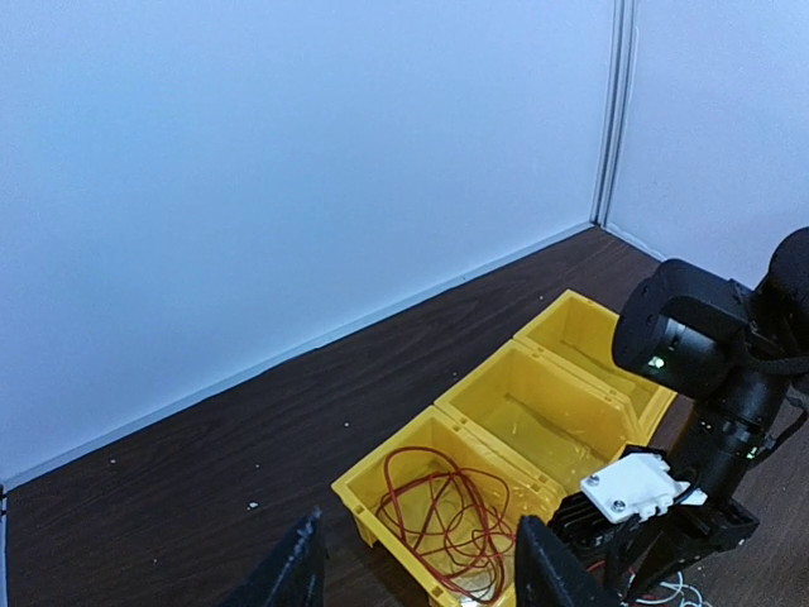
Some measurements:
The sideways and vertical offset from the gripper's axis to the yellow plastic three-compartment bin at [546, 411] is 14 cm right and 19 cm down.
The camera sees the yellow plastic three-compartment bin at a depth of 44 cm.
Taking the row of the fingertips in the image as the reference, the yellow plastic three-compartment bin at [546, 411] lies above it.
